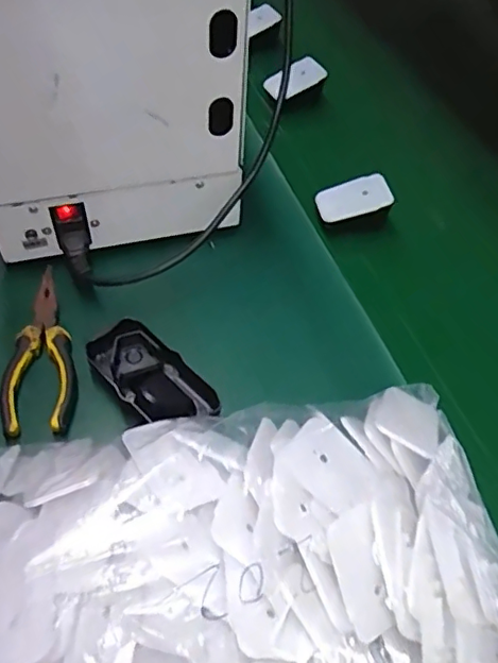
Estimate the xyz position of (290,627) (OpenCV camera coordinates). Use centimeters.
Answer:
(2.0, 14.6, 29.7)

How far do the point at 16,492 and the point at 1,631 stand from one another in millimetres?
83

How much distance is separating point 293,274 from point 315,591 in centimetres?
33.2

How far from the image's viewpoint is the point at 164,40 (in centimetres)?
39.3

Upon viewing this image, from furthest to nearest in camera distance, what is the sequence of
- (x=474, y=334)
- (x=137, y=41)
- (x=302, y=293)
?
(x=474, y=334) → (x=302, y=293) → (x=137, y=41)

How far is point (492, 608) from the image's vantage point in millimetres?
337

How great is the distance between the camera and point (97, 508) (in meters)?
0.332

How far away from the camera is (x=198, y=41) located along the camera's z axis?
0.398m

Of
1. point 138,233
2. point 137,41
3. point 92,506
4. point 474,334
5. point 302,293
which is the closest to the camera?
point 92,506

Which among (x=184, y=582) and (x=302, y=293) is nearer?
(x=184, y=582)

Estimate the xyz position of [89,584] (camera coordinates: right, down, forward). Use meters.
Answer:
(-0.081, 0.128, 0.302)

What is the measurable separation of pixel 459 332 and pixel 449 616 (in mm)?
396

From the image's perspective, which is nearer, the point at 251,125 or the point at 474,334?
the point at 251,125

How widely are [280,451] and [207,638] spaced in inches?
4.57

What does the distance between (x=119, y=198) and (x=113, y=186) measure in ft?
0.047

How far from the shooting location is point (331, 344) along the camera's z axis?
0.588 metres

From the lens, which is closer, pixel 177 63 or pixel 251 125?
pixel 177 63

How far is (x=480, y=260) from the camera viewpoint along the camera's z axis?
0.654 m

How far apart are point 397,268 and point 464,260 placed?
0.252ft

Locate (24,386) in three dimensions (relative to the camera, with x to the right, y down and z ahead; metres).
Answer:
(-0.172, 0.042, 0.452)

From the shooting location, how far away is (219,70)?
42.1 cm

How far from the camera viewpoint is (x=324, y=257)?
0.576m

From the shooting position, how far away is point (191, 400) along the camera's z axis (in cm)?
44.9
